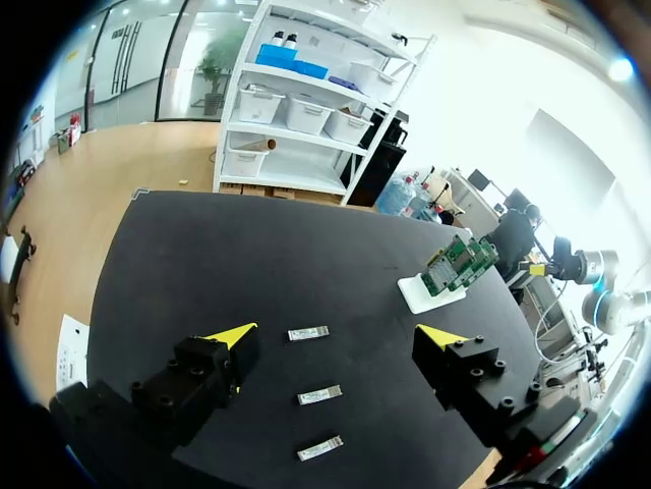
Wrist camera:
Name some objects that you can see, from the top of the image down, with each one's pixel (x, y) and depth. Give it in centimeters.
blue plastic bin: [317, 71]; 99.3 cm
white storage shelf: [276, 72]; 91.2 cm
clear plastic bin: [373, 83]; 116.6 cm
clear plastic bin: [258, 104]; 107.4 cm
clear plastic bin: [307, 114]; 120.6 cm
clear plastic bin: [341, 125]; 135.0 cm
white storage shelf: [278, 128]; 119.5 cm
brown cardboard tube: [265, 145]; 127.2 cm
clear plastic bin: [236, 162]; 130.7 cm
white storage shelf: [276, 170]; 160.1 cm
black computer monitor: [480, 181]; 238.6 cm
large plastic water bottle: [398, 193]; 201.8 cm
large plastic water bottle: [421, 199]; 209.7 cm
white plastic stand: [417, 296]; 41.0 cm

